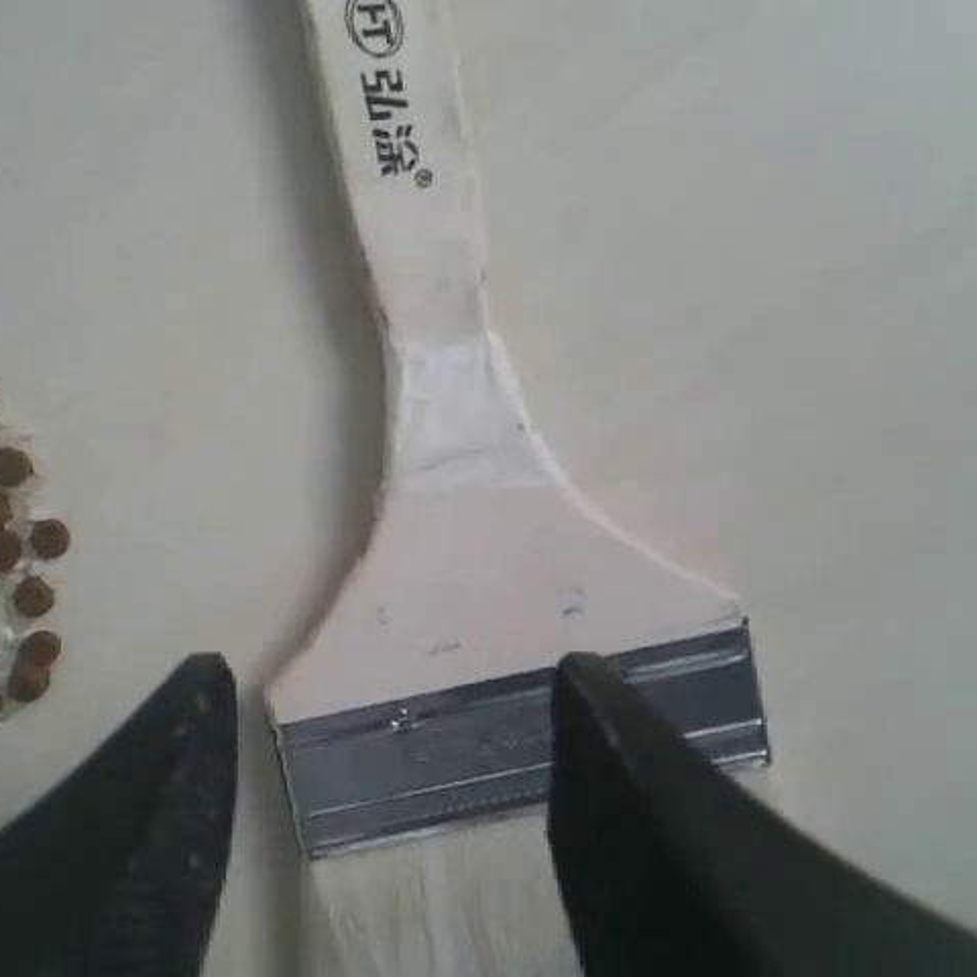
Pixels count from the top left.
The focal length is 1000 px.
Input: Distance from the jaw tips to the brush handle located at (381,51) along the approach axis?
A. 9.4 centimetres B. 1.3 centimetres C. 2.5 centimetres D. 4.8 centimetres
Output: A.
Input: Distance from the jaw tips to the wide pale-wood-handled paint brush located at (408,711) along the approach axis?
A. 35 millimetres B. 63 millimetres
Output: B.
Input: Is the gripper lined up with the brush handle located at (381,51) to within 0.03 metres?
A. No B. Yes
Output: A.
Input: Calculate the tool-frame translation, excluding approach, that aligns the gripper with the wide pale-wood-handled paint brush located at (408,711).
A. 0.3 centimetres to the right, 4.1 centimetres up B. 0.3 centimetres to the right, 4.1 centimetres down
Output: B.
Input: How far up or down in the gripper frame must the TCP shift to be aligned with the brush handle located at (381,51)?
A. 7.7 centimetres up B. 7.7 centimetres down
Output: A.
